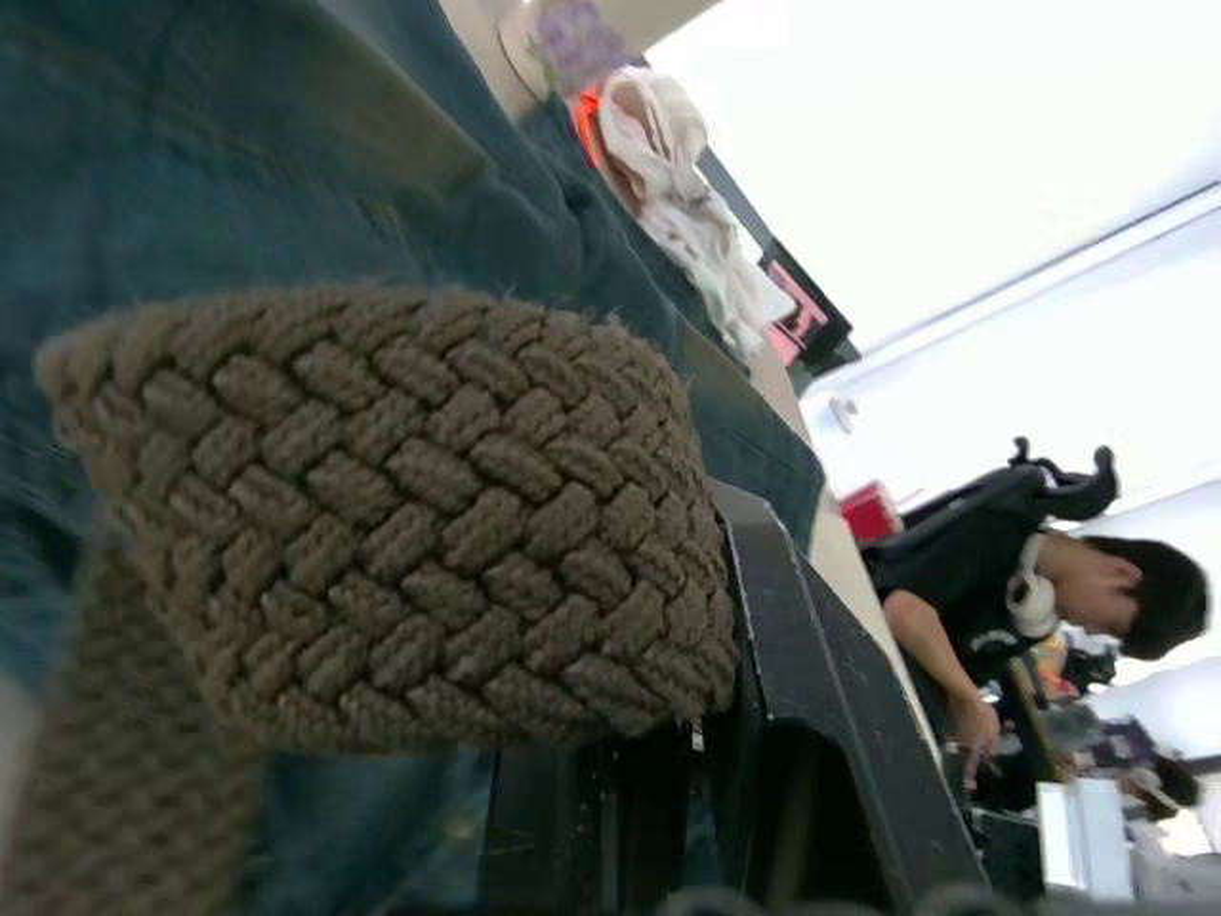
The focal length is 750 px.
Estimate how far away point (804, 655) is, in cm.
6.4
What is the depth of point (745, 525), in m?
0.075
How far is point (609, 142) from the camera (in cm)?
56.8
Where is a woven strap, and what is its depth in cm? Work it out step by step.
Pixel: (416, 516)
Opposite edges: (124, 530), (711, 504)
Size in the image = √((711 - 124)² + (530 - 504)²) = 588 px
Actual size ≈ 4.6 cm
Depth = focal length × actual size / size in the image = 750 × 4.6 / 588 = 5.9 cm
